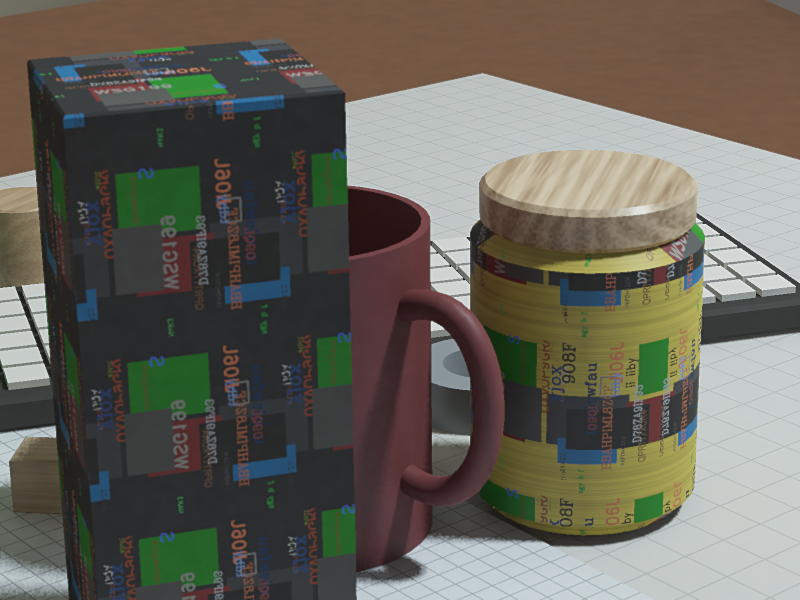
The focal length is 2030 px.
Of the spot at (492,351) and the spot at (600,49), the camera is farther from the spot at (600,49).
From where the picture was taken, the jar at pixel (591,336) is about 66.7 cm away.
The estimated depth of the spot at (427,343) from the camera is 67.7 cm.
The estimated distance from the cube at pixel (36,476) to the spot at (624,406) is 20.8 cm.
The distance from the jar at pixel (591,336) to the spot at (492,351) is 4.1 cm.
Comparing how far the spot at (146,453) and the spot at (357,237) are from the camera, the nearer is the spot at (146,453).
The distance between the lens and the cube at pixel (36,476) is 71.4 cm.
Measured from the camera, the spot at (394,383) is 66.2 cm away.
